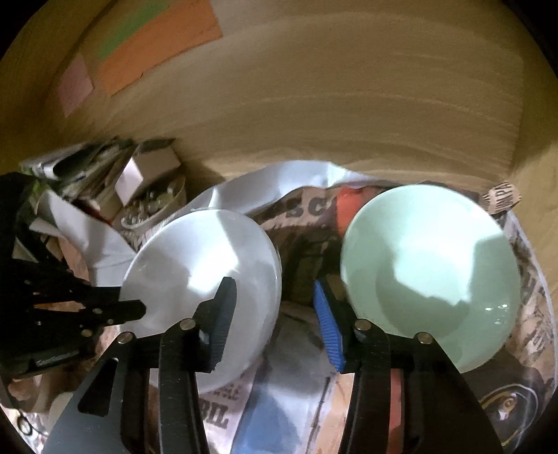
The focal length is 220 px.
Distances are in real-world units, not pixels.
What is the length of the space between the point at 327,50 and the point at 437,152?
0.148m

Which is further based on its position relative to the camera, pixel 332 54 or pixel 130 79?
pixel 130 79

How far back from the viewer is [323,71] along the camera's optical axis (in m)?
0.149

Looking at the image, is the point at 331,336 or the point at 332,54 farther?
the point at 332,54

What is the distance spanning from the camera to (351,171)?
202 mm

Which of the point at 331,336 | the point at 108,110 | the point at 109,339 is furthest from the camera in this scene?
the point at 108,110

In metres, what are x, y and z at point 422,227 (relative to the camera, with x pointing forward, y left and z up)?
(0.154, -0.129, 0.004)

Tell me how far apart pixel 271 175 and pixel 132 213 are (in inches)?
7.43

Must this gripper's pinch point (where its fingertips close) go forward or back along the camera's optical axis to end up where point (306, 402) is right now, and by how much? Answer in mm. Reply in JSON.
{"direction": "back", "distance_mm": 19}

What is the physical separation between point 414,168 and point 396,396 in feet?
0.701

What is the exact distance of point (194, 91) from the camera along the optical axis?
0.191 m

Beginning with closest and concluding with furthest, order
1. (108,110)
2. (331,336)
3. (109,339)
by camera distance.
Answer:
(331,336) → (109,339) → (108,110)

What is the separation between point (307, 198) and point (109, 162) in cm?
27.5

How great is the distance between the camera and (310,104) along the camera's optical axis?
0.179 m

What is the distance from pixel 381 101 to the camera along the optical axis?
0.501 feet

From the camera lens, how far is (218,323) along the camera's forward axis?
77 mm

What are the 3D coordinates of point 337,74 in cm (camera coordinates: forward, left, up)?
(14.8, -5.8, 13.9)

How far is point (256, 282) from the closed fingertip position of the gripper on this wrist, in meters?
0.021

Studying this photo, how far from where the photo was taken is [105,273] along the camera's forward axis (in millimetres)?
227

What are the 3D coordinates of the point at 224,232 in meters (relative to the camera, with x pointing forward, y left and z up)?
(0.164, 0.038, 0.000)

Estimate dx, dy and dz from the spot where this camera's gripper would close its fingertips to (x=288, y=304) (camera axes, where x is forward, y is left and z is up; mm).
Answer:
(36, -12, -21)

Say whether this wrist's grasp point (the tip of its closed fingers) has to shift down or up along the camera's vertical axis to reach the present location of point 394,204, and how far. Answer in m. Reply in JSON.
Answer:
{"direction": "up", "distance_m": 0.058}

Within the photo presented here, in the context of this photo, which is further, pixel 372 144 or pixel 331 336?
pixel 372 144

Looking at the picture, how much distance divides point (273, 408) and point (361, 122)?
0.820 ft

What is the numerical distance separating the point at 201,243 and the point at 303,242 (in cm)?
9.4

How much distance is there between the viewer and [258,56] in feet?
0.495

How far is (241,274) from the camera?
0.158 metres
